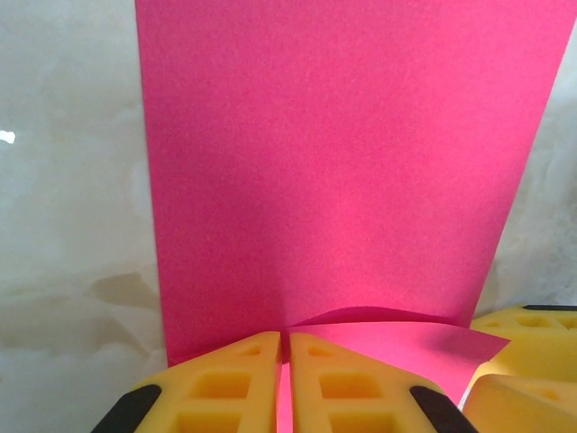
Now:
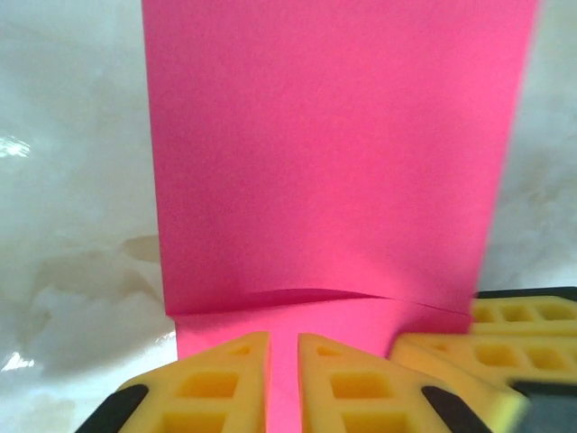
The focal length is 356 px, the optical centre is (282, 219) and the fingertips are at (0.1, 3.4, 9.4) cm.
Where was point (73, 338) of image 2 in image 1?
[33, 403]
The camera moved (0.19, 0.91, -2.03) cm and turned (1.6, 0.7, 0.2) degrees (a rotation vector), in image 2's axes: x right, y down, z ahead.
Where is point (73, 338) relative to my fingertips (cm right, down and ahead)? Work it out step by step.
In image 1: (33, 403)
Lens distortion: small
With the camera's turn undone = (33, 403) rotated by (-1.6, -0.7, -0.2) degrees = (23, 418)
Disparity in y = 418 - 338 = 80 px
Pixels from centre = 418 - 219 = 199 px
Depth = (focal length × move down - pixels from centre × move ahead) / disparity = (356 × 0.91 - 199 × (-2.03)) / 80 = (323.96 - (-403.97)) / 80 = 727.93 / 80 = 9.1 cm
Right of the camera = (x - centre x) × depth / focal length = (73 - 282) × 9.1 / 356 = -5.3 cm
Down from the camera = (y - centre y) × depth / focal length = (338 - 219) × 9.1 / 356 = 3.0 cm
Offset = (right, down, depth) - fingertips = (-5.3, 3.0, 9.1) - (0.1, 3.4, 9.4) = (-5.4, -0.4, -0.3) cm
If I closed now, would that point be between the fingertips? no
